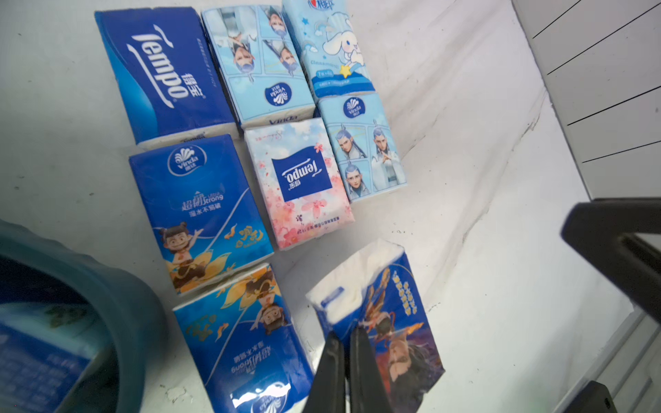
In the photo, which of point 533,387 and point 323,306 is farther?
point 533,387

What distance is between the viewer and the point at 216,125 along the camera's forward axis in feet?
0.44

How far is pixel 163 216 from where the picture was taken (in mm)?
118

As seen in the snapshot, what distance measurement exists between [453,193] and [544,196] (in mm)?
136

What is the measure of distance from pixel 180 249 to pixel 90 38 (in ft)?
0.46

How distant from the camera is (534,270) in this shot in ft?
0.81

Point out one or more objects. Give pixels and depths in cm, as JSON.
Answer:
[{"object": "dark blue picture packet", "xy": [387, 321], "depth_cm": 9.6}]

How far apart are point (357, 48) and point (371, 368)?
0.19m

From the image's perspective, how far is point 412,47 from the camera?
9.10 inches

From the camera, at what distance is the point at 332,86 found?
16.3 centimetres

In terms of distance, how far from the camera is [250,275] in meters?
0.13

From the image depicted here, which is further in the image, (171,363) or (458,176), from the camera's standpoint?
(458,176)

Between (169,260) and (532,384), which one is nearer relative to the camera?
(169,260)

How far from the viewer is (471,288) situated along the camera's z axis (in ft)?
0.71

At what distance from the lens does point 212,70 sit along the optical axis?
135mm

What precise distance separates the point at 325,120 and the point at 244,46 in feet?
0.21

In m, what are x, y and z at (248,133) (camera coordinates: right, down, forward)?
(-0.056, -0.041, 0.139)

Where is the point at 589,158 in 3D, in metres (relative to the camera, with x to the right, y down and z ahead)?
(0.335, -0.062, 0.314)
